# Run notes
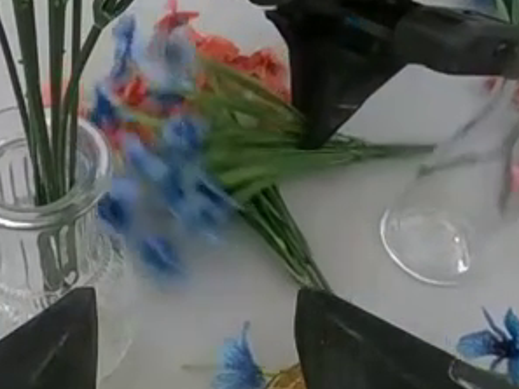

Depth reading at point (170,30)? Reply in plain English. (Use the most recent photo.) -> Roughly 0.384 metres from the viewpoint.
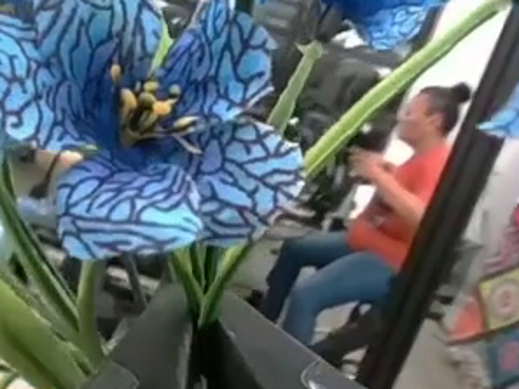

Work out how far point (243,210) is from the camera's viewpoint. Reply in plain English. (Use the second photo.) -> Maybe 0.086 metres.
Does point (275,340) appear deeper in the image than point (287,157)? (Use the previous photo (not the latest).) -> No.
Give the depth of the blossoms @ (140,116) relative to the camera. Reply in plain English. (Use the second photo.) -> Looks like 0.089 metres.
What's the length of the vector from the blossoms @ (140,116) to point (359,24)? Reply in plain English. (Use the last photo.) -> About 0.055 metres, straight-line.
